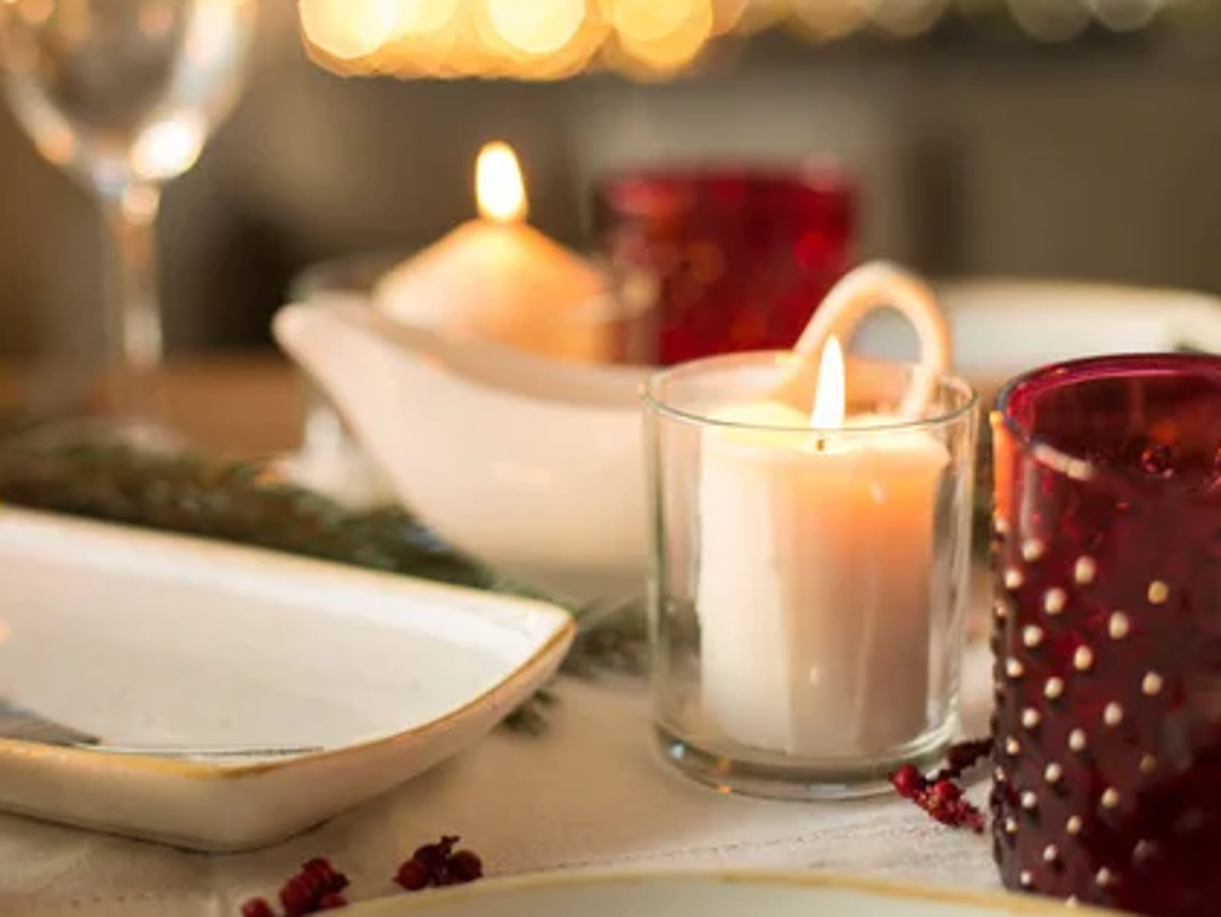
Prompt: I need the width of the lit candle located at (817, 577). Report lengths in centimeters. A rough figure will do. Digits only.
Response: 5

Prompt: Would you mind estimating how wide the red candle holder in background located at (727, 250) is? Report lengths in centimeters. A rough figure will do. Digits only.
Response: 8

Prompt: Guess the length of the lit candle located at (817, 577). Report lengths in centimeters. A rough figure will do. Digits only.
Response: 9

Prompt: ok so the white plate located at (154, 649) and the red candle holder in background located at (727, 250), which one is further away from the camera in this shot
Response: red candle holder in background

Prompt: Between the lit candle located at (817, 577) and the white gravy boat located at (539, 426), which is nearer the lens?
Response: lit candle

